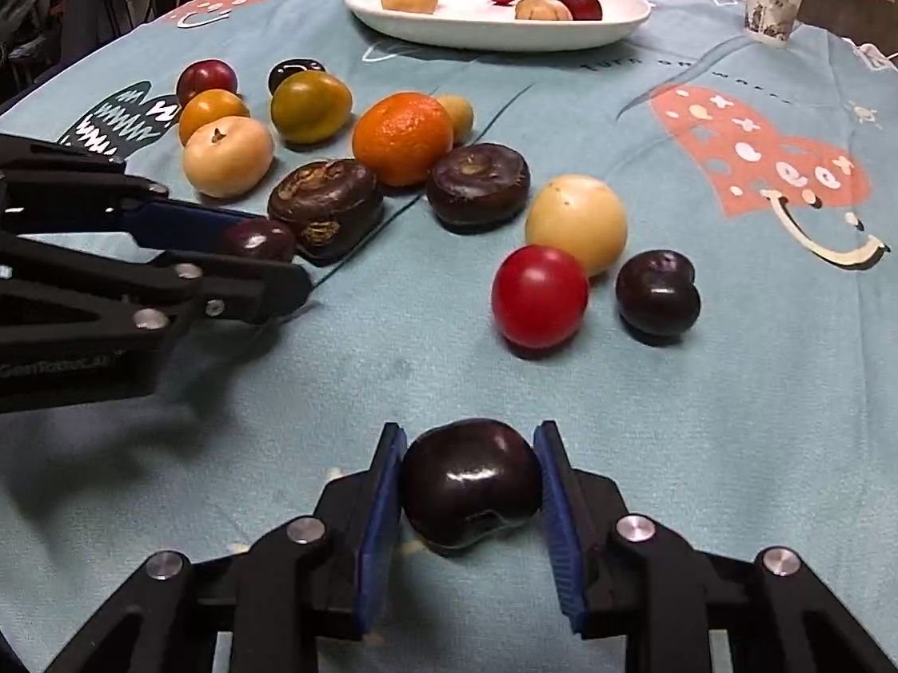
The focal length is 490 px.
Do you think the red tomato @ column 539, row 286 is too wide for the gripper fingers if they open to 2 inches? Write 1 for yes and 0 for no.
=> 0
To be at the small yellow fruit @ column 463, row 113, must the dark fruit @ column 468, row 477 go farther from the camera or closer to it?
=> Farther.
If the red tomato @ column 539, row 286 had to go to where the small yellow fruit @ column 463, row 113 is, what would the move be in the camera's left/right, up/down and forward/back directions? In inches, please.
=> Left by 0.9 inches, then up by 3.5 inches, then forward by 3.2 inches.
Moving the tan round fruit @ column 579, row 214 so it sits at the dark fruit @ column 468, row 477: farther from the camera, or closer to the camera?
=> Closer.
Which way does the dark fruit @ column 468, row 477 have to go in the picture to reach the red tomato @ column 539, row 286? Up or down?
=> Up.
